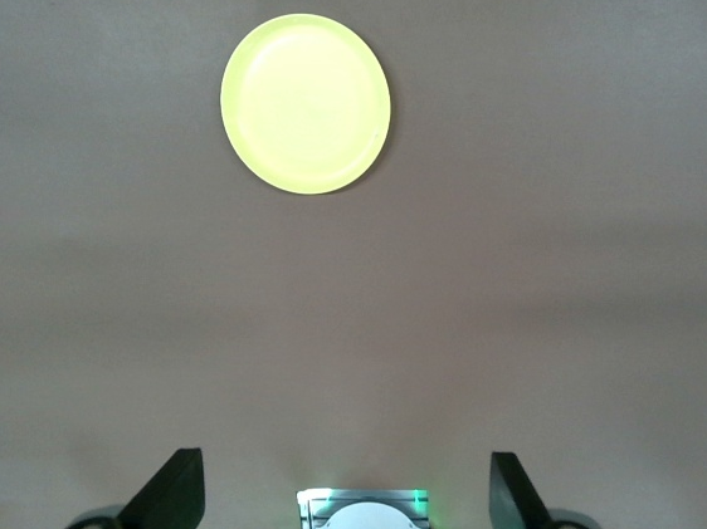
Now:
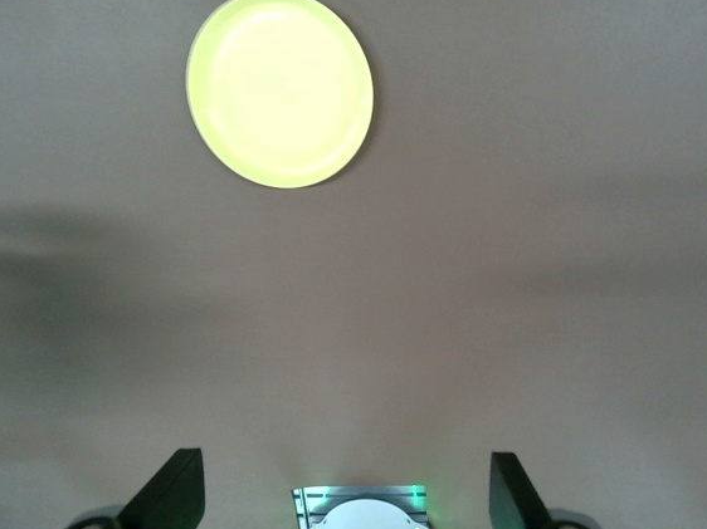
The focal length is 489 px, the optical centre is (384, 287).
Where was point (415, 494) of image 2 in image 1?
[417, 499]
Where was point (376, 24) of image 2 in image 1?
[395, 47]
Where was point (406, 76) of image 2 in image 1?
[421, 94]
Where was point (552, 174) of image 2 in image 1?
[554, 187]
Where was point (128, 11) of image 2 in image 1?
[170, 30]
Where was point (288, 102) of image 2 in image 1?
[311, 115]
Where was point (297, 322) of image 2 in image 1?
[309, 323]
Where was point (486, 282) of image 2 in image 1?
[490, 288]
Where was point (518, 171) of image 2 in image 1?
[522, 184]
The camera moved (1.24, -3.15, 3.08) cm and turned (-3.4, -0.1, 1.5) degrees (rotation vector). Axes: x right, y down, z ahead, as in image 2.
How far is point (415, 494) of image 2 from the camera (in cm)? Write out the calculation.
Same point in image 1: (417, 499)
Lens distortion: small
With the camera's turn undone = (417, 499) rotated by (3.4, 0.1, -1.5) degrees = (422, 464)
Parallax in y = 464 - 494 = -30 px
Pixels from centre = 464 - 287 = 177 px
Depth = (focal length * move down - pixels from centre * move ahead) / parallax = (489 * (-3.15) - 177 * 3.08) / (-30) = (-1540.35 - 545.16) / (-30) = -2085.51 / (-30) = 69.5 cm
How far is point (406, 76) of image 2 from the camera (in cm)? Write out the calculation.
Same point in image 1: (421, 94)
Lens distortion: small
With the camera's turn undone = (421, 94) rotated by (3.4, 0.1, -1.5) degrees = (417, 59)
Parallax in y = 59 - 76 = -17 px
Pixels from centre = 59 - 287 = -228 px
Depth = (focal length * move down - pixels from centre * move ahead) / parallax = (489 * (-3.15) - (-228) * 3.08) / (-17) = (-1540.35 - (-702.24)) / (-17) = -838.11 / (-17) = 49.3 cm
